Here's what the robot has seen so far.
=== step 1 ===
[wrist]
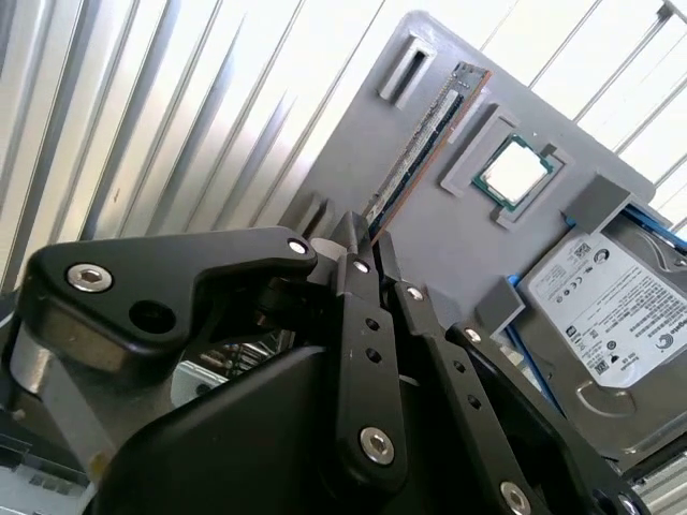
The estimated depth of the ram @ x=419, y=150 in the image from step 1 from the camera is 14.0 centimetres.
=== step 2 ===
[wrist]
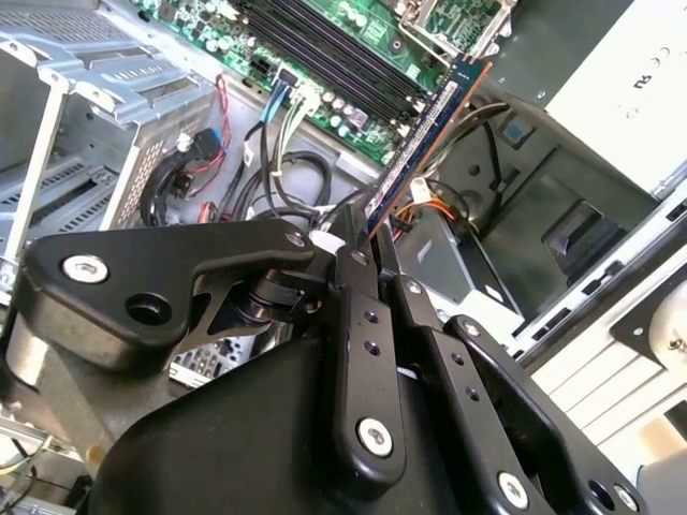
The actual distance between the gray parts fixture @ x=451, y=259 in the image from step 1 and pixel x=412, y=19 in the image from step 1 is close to 15.8 centimetres.
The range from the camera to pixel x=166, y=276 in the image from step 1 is 7.5 centimetres.
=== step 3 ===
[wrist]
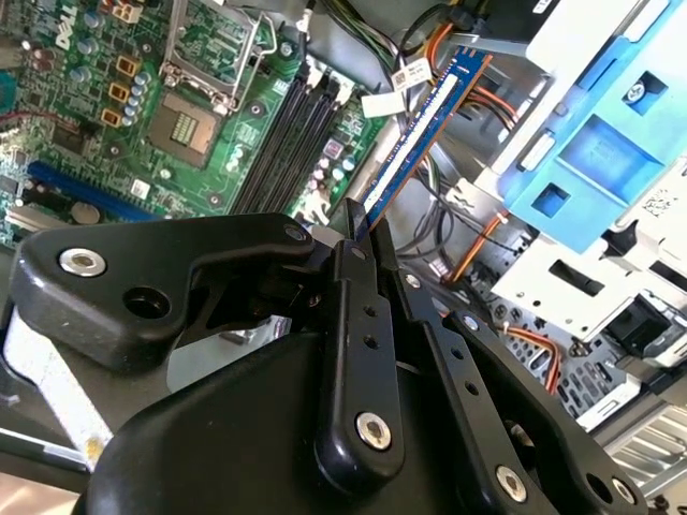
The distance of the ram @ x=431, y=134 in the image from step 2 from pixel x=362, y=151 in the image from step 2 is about 21.8 centimetres.
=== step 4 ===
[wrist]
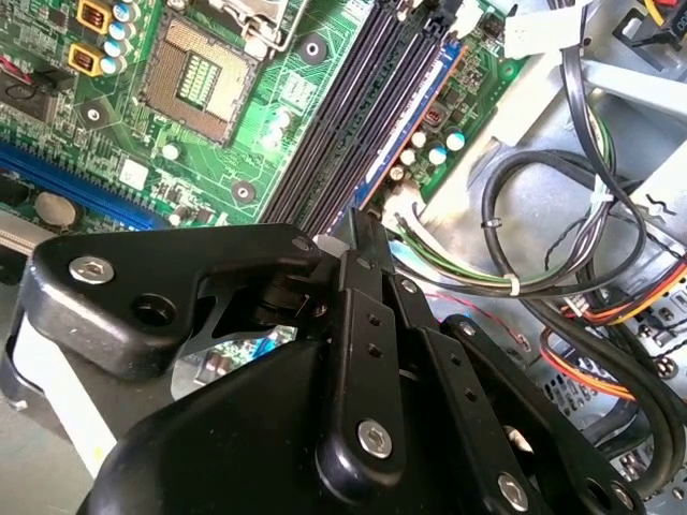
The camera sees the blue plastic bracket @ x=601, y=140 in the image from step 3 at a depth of 15.3 centimetres.
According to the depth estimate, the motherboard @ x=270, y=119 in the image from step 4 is 19.5 centimetres from the camera.
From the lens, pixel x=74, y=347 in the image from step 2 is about 6.5 centimetres away.
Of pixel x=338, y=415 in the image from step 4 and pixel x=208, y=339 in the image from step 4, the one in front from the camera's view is pixel x=338, y=415 in the image from step 4.
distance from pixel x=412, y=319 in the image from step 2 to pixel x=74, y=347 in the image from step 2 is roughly 7.5 centimetres
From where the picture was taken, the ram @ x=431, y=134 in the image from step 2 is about 13.5 centimetres away.
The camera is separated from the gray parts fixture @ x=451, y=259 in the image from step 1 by 30.9 centimetres.
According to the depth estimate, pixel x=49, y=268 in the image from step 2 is 6.4 centimetres from the camera.
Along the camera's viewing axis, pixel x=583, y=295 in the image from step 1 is 25.4 centimetres out.
